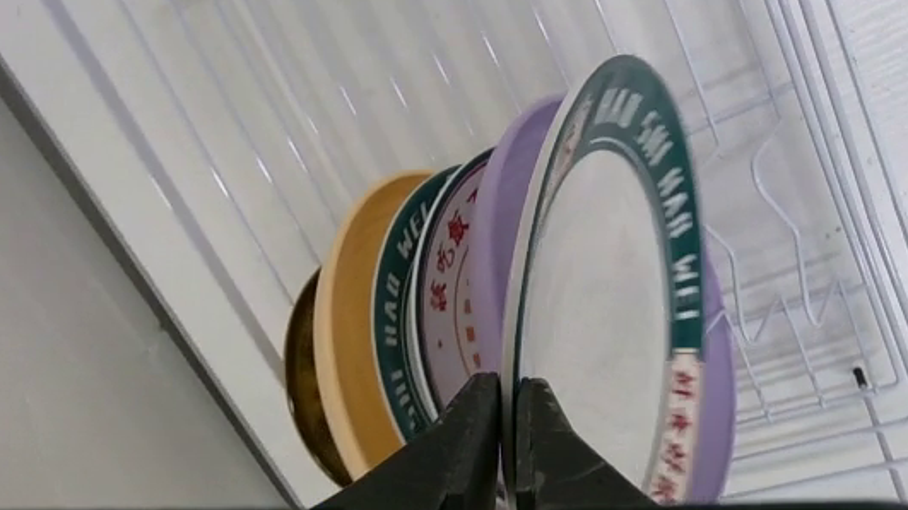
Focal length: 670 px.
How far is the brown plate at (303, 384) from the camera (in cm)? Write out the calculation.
True span ≈ 9.1 cm
Opposite edges: (297, 296), (325, 474)
Apparent span = √((325 - 297)² + (474 - 296)²) = 180 px
Depth = focal length · true span / apparent span = 670 · 9.1 / 180 = 33.9 cm
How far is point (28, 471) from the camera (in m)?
0.47
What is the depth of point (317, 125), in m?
0.42
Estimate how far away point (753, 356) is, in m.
0.40
